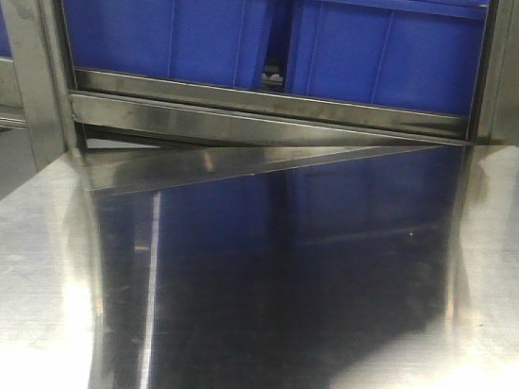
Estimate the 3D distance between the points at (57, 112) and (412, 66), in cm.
52.0
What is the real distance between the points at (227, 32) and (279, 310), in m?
0.503
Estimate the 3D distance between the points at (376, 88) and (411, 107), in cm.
6.4
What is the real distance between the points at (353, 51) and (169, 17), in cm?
27.5
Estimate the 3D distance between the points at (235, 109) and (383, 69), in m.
0.230
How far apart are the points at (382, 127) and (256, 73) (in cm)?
21.1
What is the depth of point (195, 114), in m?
0.656
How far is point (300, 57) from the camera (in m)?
0.695
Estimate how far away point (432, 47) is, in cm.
68.3
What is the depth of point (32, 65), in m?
0.614
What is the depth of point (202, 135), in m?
0.660
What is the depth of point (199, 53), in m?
0.697
